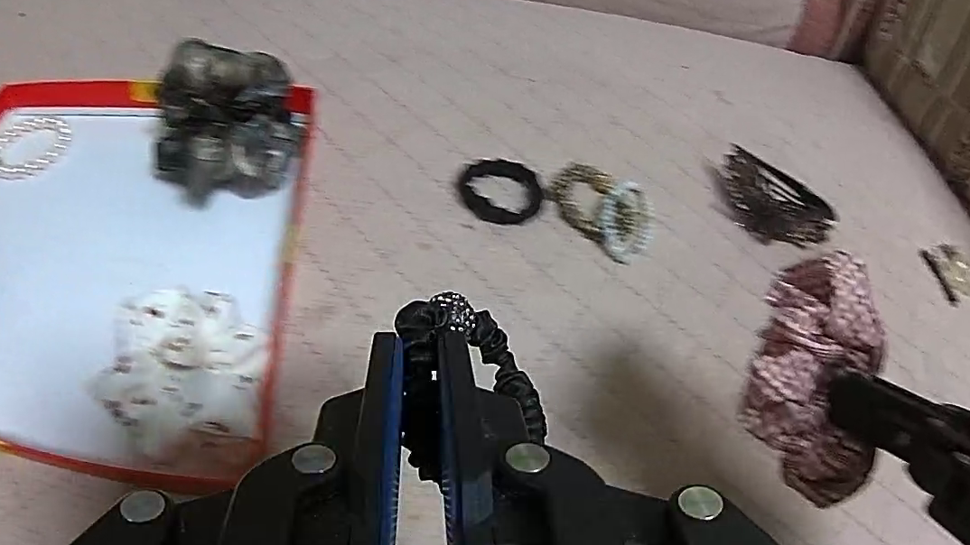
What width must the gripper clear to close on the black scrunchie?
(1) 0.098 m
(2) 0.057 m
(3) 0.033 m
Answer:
2
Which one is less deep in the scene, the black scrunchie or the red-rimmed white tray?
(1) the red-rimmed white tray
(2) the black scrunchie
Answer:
1
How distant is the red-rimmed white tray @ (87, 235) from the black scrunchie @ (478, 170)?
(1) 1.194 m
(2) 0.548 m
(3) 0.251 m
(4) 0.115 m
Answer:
3
